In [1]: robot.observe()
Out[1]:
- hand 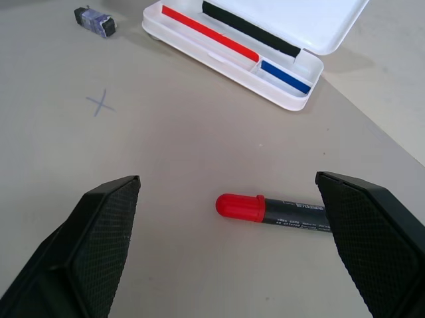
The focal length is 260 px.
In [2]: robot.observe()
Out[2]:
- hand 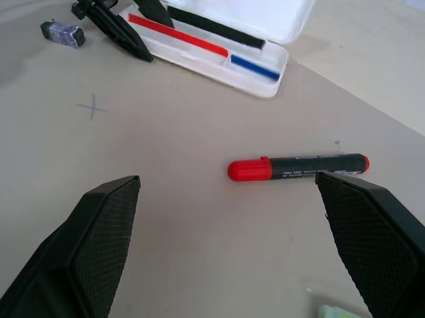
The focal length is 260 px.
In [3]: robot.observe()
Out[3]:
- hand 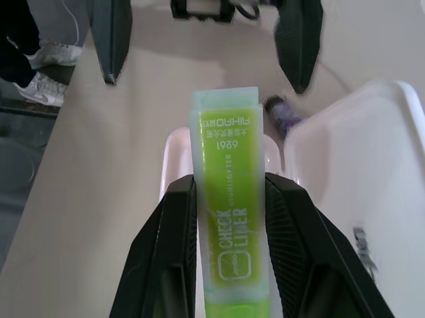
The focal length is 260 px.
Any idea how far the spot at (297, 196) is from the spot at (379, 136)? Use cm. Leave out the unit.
9.4
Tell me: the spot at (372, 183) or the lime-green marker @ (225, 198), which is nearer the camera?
lime-green marker @ (225, 198)
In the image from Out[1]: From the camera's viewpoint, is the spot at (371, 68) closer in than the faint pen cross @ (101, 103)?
Nope
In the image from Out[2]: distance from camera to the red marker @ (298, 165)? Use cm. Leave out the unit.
20.6
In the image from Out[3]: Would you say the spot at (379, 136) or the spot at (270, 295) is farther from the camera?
spot at (379, 136)
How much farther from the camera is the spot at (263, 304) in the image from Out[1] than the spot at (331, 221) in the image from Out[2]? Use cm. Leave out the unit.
5.8
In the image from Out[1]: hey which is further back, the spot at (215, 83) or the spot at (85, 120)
spot at (215, 83)
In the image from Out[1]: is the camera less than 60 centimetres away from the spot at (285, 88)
Yep
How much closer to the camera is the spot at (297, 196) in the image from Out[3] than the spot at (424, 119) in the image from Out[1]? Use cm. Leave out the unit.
20.7
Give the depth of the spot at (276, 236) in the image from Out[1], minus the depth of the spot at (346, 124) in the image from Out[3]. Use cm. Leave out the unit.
2.4
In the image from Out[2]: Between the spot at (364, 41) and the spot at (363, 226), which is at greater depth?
spot at (364, 41)
